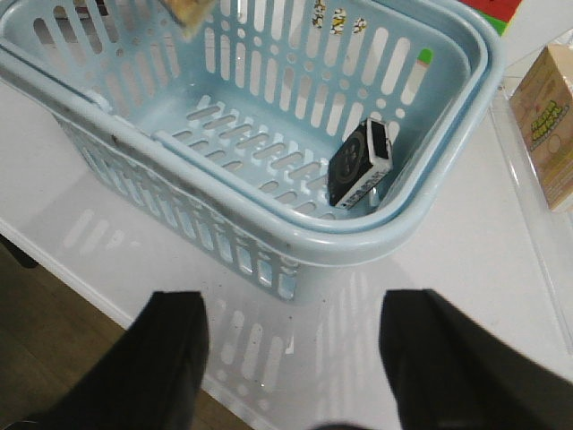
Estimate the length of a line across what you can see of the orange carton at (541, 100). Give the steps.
Physical span ≈ 14.1 cm
Endpoints: (541, 53), (541, 185)
Span in the image = 185 - 53 = 132 px
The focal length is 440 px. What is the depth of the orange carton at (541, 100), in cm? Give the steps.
Distance from the camera = focal length · physical span / span in the image = 440 · 14.1 / 132 = 47.0 cm
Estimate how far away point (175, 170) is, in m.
0.22
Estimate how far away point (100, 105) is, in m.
0.24
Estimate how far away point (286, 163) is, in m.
0.46
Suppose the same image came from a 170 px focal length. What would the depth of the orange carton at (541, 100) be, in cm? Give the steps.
Distance from the camera = focal length · physical span / span in the image = 170 · 14.1 / 132 = 18.2 cm
